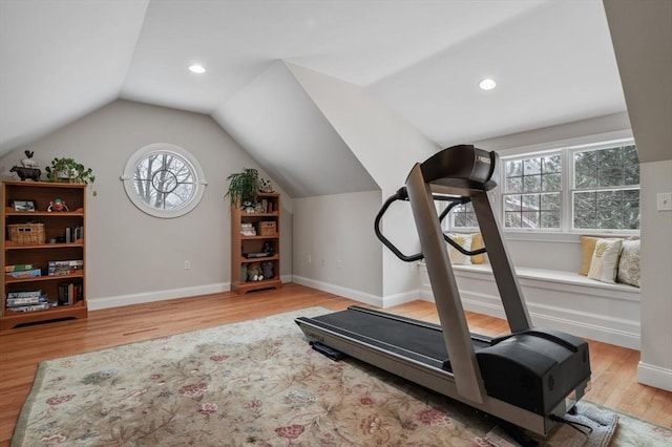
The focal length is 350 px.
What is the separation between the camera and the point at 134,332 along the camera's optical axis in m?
3.34

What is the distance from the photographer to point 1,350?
2.90 metres

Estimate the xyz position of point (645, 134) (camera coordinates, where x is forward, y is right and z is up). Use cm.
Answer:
(206, 180, 52)

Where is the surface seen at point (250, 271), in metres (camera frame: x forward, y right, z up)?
(5.25, -1.27, -0.71)

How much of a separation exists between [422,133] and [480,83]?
1.27 meters

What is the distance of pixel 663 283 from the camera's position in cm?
214

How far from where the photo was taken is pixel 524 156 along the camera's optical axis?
419 cm

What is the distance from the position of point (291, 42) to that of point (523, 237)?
10.7 feet

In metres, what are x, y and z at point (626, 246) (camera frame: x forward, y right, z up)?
(3.08, 2.54, -0.20)

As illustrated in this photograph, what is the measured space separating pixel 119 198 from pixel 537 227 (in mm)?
5039

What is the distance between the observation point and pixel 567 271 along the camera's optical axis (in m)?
3.71

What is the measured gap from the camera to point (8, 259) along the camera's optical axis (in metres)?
3.75

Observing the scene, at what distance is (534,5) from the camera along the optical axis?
251 cm

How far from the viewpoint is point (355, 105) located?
393 centimetres

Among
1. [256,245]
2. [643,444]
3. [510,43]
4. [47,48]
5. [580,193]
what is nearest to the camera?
[643,444]

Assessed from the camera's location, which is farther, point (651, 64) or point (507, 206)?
point (507, 206)

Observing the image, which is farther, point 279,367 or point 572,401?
point 279,367

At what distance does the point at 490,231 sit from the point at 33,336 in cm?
403

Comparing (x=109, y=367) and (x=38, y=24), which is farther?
(x=109, y=367)

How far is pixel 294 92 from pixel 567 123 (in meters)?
2.90

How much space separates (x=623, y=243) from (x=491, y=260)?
71.6 inches

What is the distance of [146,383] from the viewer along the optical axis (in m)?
2.27

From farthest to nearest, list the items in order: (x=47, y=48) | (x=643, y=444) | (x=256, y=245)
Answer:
(x=256, y=245) > (x=47, y=48) > (x=643, y=444)
